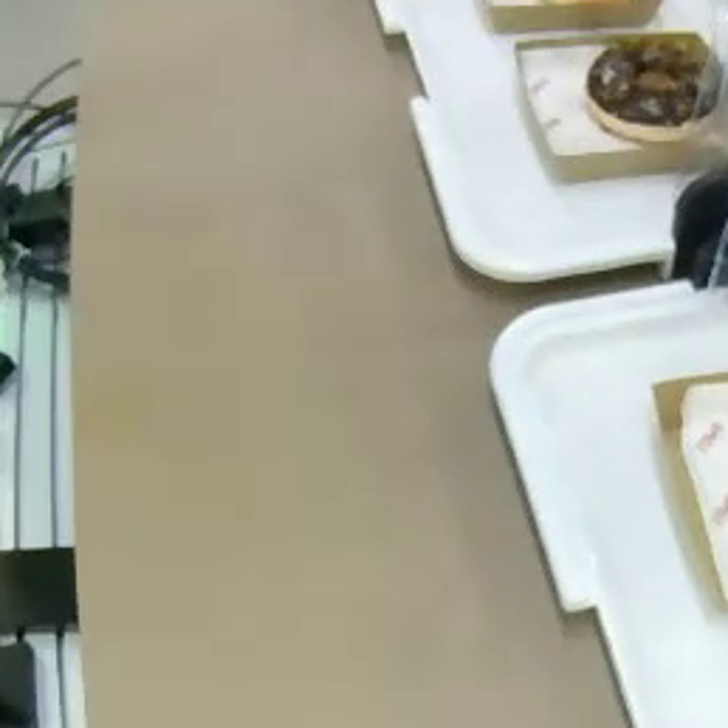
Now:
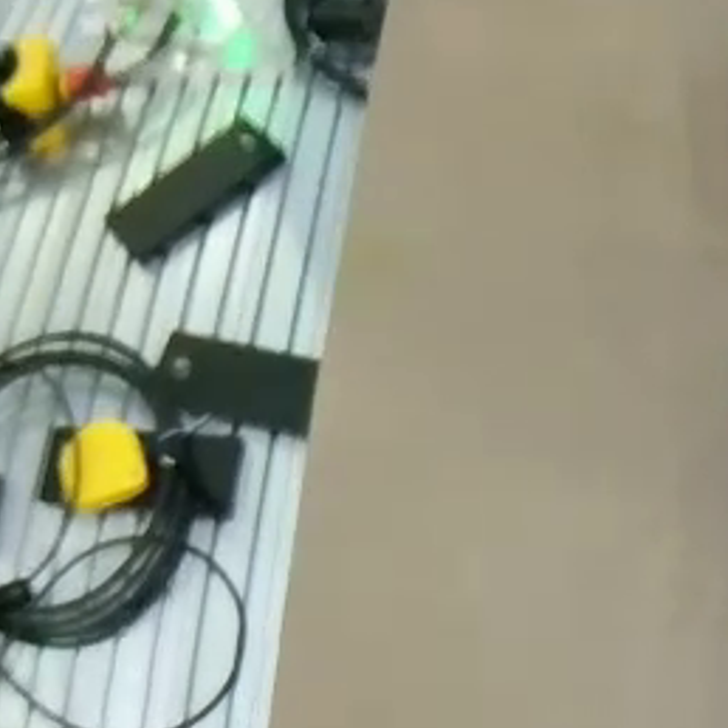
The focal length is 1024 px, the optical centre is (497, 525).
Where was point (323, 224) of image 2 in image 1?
[60, 416]
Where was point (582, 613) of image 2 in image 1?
[399, 685]
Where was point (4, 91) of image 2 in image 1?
out of view
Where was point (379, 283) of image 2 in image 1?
[114, 429]
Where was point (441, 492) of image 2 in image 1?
[222, 608]
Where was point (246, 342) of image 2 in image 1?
[12, 548]
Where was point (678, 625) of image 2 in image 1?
[502, 665]
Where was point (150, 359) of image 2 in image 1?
out of view
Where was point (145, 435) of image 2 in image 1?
out of view
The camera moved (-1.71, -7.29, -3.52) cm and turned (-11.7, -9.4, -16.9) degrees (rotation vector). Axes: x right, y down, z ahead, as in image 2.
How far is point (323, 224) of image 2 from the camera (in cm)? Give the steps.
Match in image 1: (60, 416)
Lens distortion: too large to triangulate
Estimated depth ≈ 77.0 cm
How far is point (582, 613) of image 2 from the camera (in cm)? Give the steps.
Match in image 1: (399, 685)
Lens distortion: small
Without the rotation = (399, 685) rotated by (11.7, 9.4, 16.9) degrees = (555, 467)
Shift in y = 467 − 613 = -146 px
Pixels from centre = 467 − 525 = -58 px
Depth = (focal length × move down − pixels from centre × move ahead) / shift = (1024 × (-7.29) − (-58) × (-3.52)) / (-146) = (-7464.96 − 204.16) / (-146) = -7669.12 / (-146) = 52.5 cm
